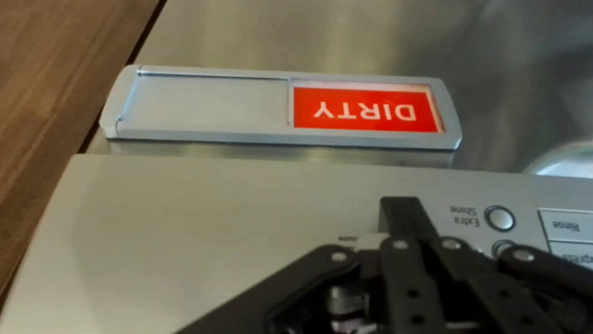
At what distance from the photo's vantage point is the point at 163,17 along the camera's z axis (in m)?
0.301

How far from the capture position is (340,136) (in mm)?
213

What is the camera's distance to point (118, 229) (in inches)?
6.95

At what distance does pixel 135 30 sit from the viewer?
0.307 m

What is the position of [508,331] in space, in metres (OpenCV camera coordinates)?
(0.041, 0.032, 0.082)

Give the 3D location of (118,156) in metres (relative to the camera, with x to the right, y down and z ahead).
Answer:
(-0.079, -0.004, 0.200)

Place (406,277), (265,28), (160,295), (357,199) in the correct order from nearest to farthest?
(406,277), (160,295), (357,199), (265,28)

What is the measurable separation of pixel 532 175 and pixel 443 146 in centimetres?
4.3

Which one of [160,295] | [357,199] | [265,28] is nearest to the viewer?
[160,295]

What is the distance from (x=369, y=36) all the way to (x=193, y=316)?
8.66 inches

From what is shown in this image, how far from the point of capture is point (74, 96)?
0.260 meters

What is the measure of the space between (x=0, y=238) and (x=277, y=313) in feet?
0.522

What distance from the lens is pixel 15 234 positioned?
19.7 cm

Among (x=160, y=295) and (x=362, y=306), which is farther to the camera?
(x=160, y=295)

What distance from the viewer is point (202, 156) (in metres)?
0.211

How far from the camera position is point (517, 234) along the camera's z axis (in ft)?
0.570

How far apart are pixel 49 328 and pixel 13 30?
0.230 meters

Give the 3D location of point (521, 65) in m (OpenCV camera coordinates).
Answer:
(0.151, -0.068, 0.288)

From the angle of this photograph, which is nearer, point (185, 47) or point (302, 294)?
point (302, 294)

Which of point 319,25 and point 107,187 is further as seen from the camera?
point 319,25

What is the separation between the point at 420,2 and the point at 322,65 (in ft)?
0.416

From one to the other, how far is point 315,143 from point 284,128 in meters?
0.017

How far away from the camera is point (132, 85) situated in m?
0.231
